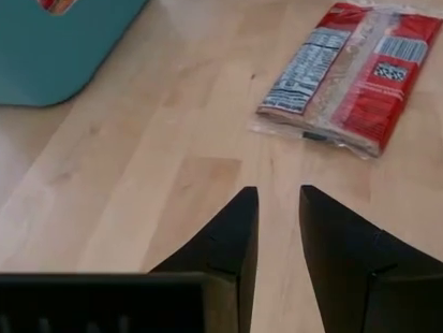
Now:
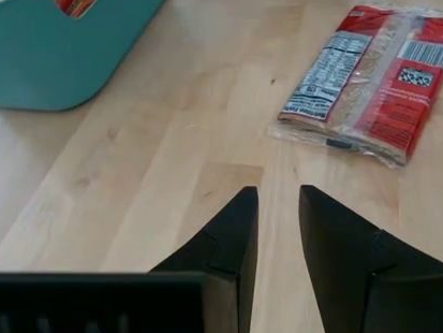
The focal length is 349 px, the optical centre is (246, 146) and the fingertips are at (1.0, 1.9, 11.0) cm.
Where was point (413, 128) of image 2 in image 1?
[387, 121]
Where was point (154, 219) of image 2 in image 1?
[134, 212]
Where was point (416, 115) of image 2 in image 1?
[390, 108]
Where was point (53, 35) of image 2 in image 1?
[34, 32]
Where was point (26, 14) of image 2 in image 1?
[7, 11]
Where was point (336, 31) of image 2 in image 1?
[316, 27]
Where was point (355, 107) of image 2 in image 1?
[331, 101]
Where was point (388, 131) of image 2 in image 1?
[363, 124]
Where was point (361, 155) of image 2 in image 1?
[336, 147]
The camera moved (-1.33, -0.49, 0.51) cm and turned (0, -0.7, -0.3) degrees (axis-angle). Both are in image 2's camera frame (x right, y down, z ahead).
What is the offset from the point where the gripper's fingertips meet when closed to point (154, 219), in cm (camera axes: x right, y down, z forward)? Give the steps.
In image 1: (134, 212)
Lens distortion: small
Corrected for the turn = (134, 212) rotated by (0, 0.7, 0.3) degrees = (138, 211)
Disparity in x = 138 - 154 = -16 px
Pixels from centre = 138 - 246 = -108 px
Depth = (focal length × move right - pixels from centre × move ahead) / disparity = (349 × (-1.33) - (-108) × 0.51) / (-16) = (-464.17 - (-55.08)) / (-16) = -409.09 / (-16) = 25.6 cm
Right of the camera = (x - centre x) × depth / focal length = (154 - 246) × 25.6 / 349 = -6.7 cm
Down from the camera = (y - centre y) × depth / focal length = (219 - 146) × 25.6 / 349 = 5.4 cm
Offset = (right, down, depth) - fingertips = (-6.7, 5.4, 25.6) - (1.0, 1.9, 11.0) = (-7.7, 3.5, 14.6) cm
Is that point where the fingertips would close? no
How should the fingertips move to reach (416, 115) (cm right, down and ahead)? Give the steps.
In image 1: (390, 108)
Lens distortion: small
Corrected for the turn = (390, 108) rotated by (0, 0.7, 0.3) degrees = (395, 109)
Disparity in x = 395 - 416 = -21 px
Pixels from centre = 395 - 246 = 149 px
Depth = (focal length × move right - pixels from centre × move ahead) / disparity = (349 × (-1.33) - 149 × 0.51) / (-21) = (-464.17 - 75.99) / (-21) = -540.16 / (-21) = 25.7 cm
Right of the camera = (x - centre x) × depth / focal length = (416 - 246) × 25.7 / 349 = 12.5 cm
Down from the camera = (y - centre y) × depth / focal length = (115 - 146) × 25.7 / 349 = -2.3 cm
Offset = (right, down, depth) - fingertips = (12.5, -2.3, 25.7) - (1.0, 1.9, 11.0) = (11.5, -4.2, 14.7) cm
Is that point where the fingertips would close? no
